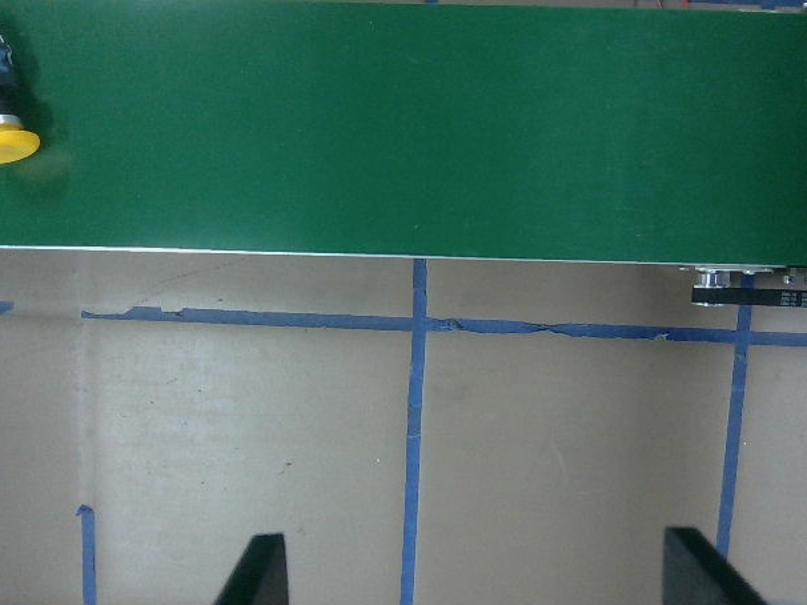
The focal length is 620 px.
(1) so is the yellow button at (15, 143) left of the tool tip or what
A) No
B) Yes
Solution: B
(2) How far should I advance the hand so its fingertips are level with the yellow button at (15, 143)?
A) 12 cm
B) 21 cm
C) 37 cm
D) 66 cm
Solution: B
(3) Q: Based on the wrist camera image, which vertical direction must the end effector shift to point directly at the yellow button at (15, 143)?
A) up
B) down
Solution: A
